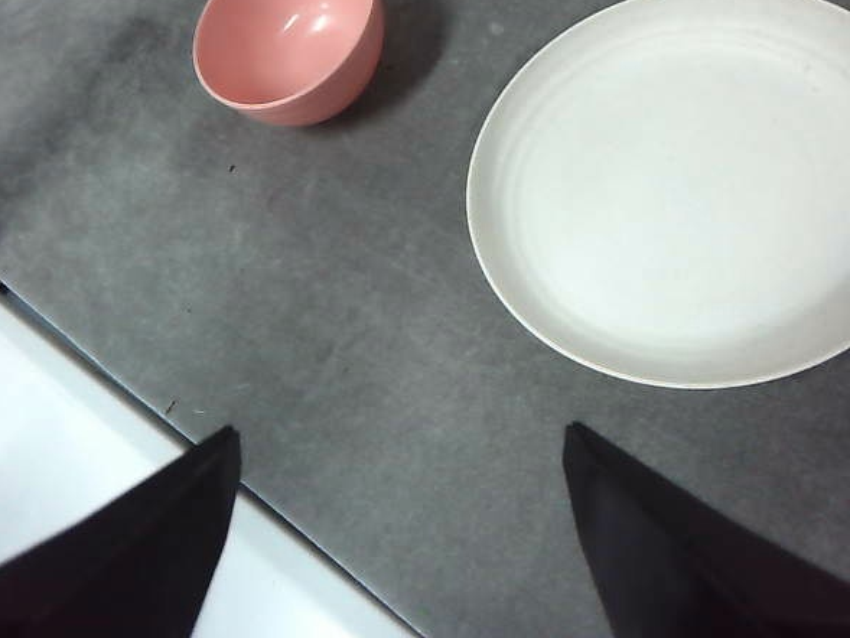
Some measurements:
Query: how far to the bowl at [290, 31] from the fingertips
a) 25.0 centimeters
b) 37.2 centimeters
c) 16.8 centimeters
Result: b
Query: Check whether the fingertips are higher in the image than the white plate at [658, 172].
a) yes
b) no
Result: b
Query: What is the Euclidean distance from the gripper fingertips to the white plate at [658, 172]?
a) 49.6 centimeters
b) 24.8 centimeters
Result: b
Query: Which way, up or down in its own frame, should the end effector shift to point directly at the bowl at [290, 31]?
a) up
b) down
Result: a
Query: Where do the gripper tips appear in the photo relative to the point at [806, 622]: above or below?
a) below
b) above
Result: b
